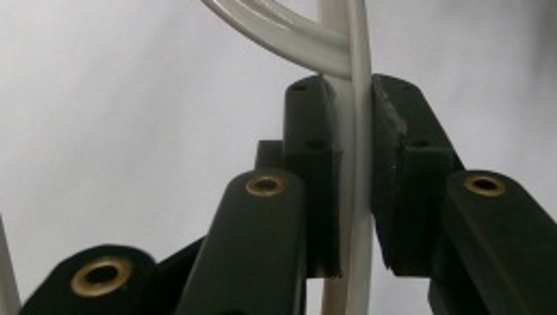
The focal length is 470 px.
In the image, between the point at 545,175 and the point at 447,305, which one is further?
the point at 545,175

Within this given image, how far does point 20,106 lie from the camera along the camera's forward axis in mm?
302

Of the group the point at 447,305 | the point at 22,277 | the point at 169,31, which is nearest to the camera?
the point at 447,305

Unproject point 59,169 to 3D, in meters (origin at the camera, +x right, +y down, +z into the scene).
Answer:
(-0.127, 0.007, 0.285)

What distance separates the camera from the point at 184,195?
0.918ft

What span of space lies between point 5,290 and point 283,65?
0.244m

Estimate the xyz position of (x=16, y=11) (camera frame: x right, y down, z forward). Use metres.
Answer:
(-0.177, -0.099, 0.334)

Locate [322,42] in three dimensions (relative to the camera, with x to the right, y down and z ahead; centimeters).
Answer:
(1.0, -2.7, 10.8)

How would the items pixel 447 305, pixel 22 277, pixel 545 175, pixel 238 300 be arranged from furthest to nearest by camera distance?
pixel 545 175
pixel 22 277
pixel 447 305
pixel 238 300

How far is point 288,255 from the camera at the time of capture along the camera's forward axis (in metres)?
0.064

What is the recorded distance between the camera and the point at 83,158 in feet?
0.944

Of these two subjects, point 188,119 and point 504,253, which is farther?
point 188,119

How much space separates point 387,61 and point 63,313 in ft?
0.983

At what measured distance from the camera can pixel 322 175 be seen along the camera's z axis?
0.086 meters

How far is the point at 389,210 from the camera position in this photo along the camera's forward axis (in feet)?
0.294

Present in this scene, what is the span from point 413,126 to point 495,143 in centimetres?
24.2

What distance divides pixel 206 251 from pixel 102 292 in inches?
0.55

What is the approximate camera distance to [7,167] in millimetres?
284

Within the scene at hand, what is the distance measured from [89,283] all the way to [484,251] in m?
0.055

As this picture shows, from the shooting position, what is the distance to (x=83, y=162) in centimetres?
28.7

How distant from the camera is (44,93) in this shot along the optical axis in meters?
0.306

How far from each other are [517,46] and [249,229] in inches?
13.24
